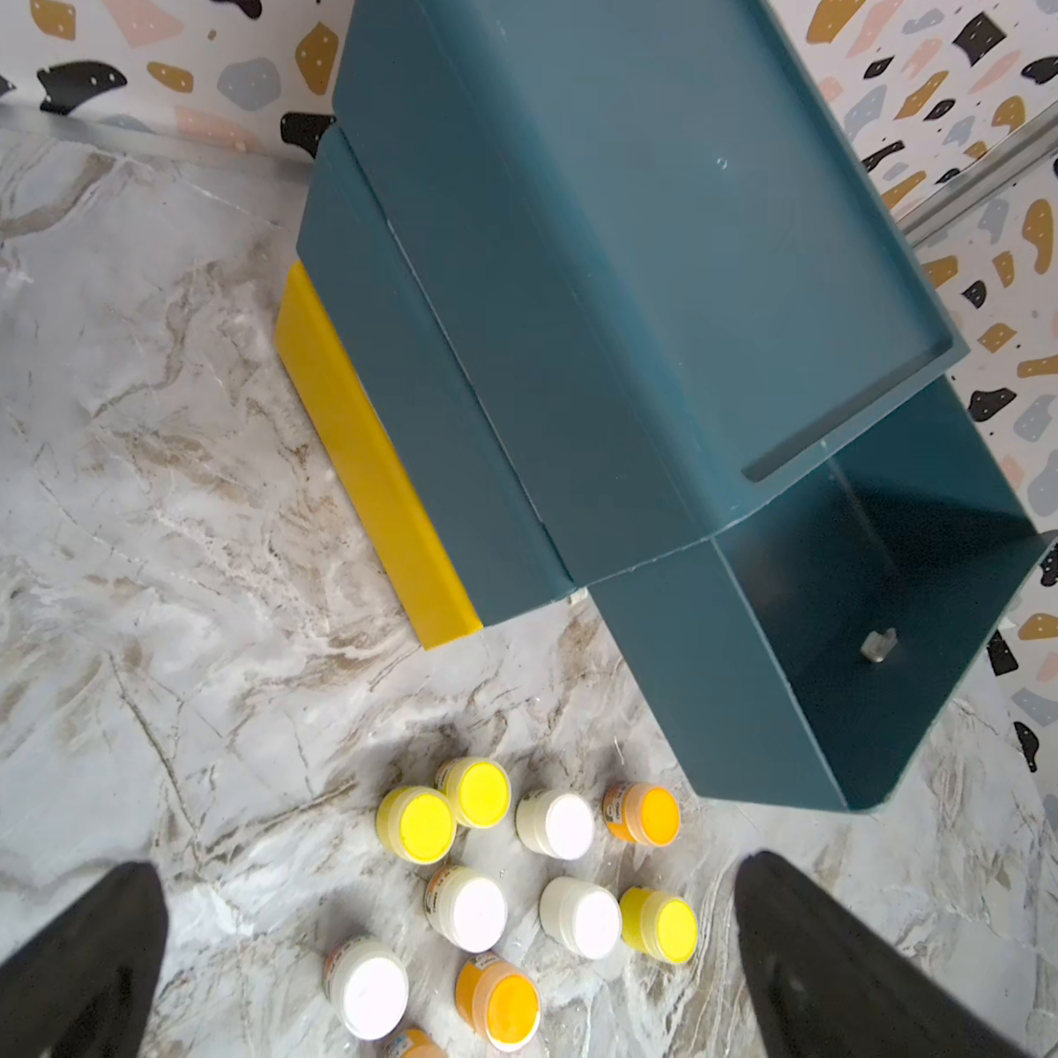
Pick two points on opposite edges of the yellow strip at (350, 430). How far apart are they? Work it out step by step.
Physical size ≈ 19.6 cm
Edges: (284, 297), (454, 638)
Size in pixels = √((454 - 284)² + (638 - 297)²) = 381 px
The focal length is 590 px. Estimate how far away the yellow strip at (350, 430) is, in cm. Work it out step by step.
Depth = focal length × physical size / size in pixels = 590 × 19.6 / 381 = 30.4 cm
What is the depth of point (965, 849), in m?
0.505
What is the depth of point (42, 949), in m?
0.072
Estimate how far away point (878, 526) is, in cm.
29.0
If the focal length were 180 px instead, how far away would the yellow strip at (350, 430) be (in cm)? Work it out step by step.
Depth = focal length × physical size / size in pixels = 180 × 19.6 / 381 = 9.3 cm
